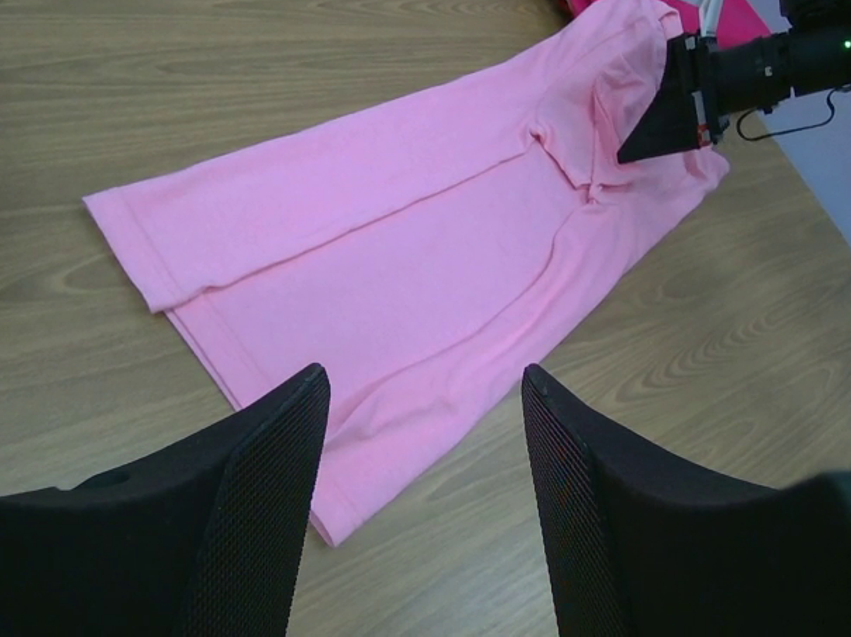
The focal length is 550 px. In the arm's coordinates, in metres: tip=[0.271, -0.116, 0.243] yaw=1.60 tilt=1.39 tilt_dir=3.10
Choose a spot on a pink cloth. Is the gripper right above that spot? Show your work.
Pink cloth: pixel (415, 243)
Where the gripper would land: (299, 505)
Gap right in the picture ~ 0.067 m
Gap up in the picture ~ 0.207 m
Picture right, in the arm's axes = (cos(yaw), sin(yaw)) = (cos(1.60), sin(1.60)) = (-0.029, 1.000)
Picture up, in the arm's axes = (-sin(yaw), cos(yaw)) = (-1.000, -0.029)
Move = gap right * picture right + gap up * picture up = 0.067 * (-0.029, 1.000) + 0.207 * (-1.000, -0.029) = (-0.209, 0.061) m
Goal = tip + move = (0.271, -0.116) + (-0.209, 0.061) = (0.062, -0.055) m
Distance to move = sqrt((-0.209)**2 + 0.061**2) = 0.218 m
Lined up (within 0.02 m)? 0.218 >= 0.02, so no
